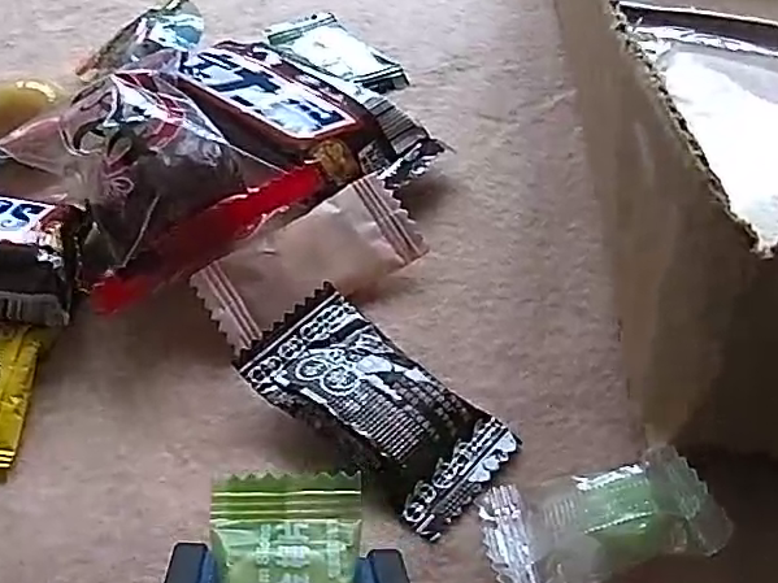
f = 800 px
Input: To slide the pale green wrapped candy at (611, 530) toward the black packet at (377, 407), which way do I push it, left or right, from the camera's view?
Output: left
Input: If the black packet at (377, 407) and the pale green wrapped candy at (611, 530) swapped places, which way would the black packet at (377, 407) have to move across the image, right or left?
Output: right
